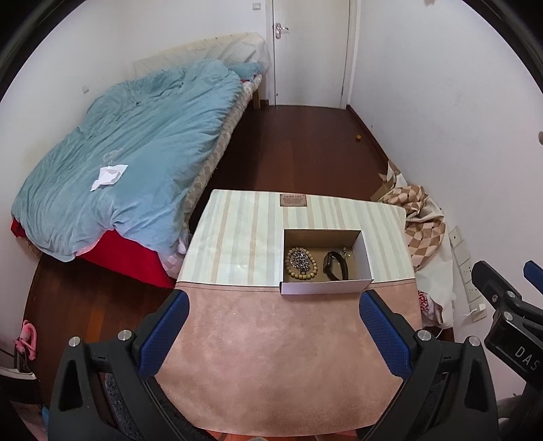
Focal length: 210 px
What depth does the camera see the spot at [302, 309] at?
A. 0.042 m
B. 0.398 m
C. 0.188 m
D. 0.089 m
B
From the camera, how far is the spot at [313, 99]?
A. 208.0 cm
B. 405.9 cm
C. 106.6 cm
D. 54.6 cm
A
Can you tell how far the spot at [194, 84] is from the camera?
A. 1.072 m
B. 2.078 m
A
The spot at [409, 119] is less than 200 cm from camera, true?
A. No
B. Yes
B
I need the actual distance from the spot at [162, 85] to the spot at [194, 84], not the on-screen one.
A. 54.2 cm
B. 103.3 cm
A
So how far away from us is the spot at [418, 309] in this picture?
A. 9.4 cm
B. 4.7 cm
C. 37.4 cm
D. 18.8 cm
C
